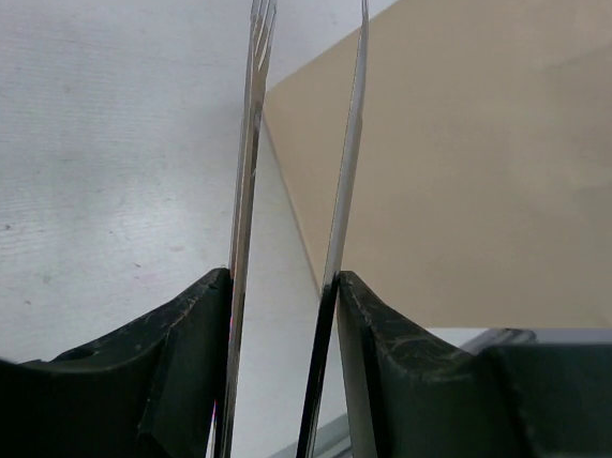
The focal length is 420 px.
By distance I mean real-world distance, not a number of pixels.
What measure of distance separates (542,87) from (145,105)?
1.010 ft

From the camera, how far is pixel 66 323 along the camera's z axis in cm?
30.5

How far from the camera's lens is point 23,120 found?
1.004 feet

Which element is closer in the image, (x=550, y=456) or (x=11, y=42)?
(x=550, y=456)

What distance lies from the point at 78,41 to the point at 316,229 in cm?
26.8

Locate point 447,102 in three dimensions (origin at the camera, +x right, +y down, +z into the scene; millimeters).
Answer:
(101, -91, 303)

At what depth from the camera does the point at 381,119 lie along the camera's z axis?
1.127 ft

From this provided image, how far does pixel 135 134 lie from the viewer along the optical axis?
1.175 ft

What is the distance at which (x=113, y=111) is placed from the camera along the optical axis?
34.9cm

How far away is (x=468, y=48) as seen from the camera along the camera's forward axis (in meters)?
0.283

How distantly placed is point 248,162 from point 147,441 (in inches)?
14.55

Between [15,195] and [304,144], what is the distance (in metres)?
0.246

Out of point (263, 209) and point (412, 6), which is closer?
point (412, 6)

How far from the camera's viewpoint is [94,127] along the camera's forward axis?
0.337 m

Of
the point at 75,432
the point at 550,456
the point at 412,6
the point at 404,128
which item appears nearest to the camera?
the point at 550,456

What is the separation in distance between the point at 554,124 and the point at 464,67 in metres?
0.070

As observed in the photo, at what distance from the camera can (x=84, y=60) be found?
1.115 ft

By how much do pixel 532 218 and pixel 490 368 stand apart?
28.2 centimetres

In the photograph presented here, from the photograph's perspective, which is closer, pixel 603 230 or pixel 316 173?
pixel 603 230

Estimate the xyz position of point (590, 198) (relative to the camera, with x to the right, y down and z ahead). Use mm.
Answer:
(174, -19, 259)

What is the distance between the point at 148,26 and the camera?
380mm

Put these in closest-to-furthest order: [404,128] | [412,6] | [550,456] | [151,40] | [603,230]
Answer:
1. [550,456]
2. [603,230]
3. [412,6]
4. [404,128]
5. [151,40]

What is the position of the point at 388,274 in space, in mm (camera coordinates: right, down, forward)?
(74, 41, 378)
